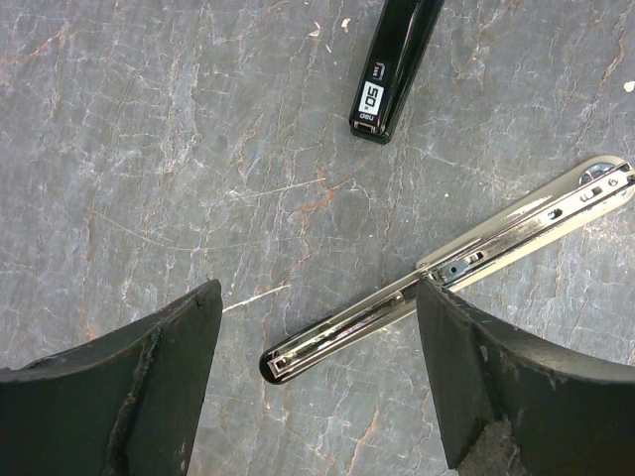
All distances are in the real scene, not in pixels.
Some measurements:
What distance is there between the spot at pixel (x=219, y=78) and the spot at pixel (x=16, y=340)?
roughly 324 mm
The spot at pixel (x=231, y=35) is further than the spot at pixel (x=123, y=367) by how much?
roughly 249 mm
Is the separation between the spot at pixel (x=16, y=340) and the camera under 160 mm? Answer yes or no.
no
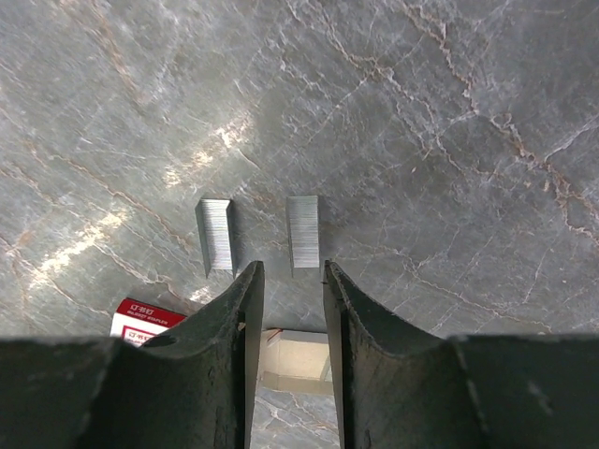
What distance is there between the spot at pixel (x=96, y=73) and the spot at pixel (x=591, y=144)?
roughly 174 mm
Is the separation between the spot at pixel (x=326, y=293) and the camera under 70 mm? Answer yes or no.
no
